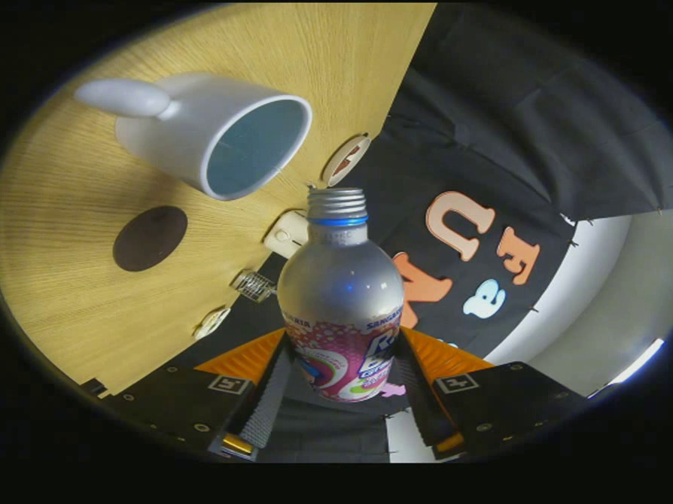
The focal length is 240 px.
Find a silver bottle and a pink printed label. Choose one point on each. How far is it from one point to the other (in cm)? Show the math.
Silver bottle: pixel (339, 283), depth: about 10.2 cm
Pink printed label: pixel (346, 354), depth: about 11.0 cm
Gap across the image: about 4.7 cm
Depth gap = 11.0 - 10.2 = 0.8 cm
Distance = sqrt(gap across the image^2 + depth gap^2) = sqrt(4.7^2 + 0.8^2) = 4.8 cm
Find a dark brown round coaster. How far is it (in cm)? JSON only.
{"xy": [152, 234], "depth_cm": 21.2}
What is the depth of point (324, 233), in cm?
10.9
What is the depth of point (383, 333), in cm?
11.1
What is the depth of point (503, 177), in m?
0.856
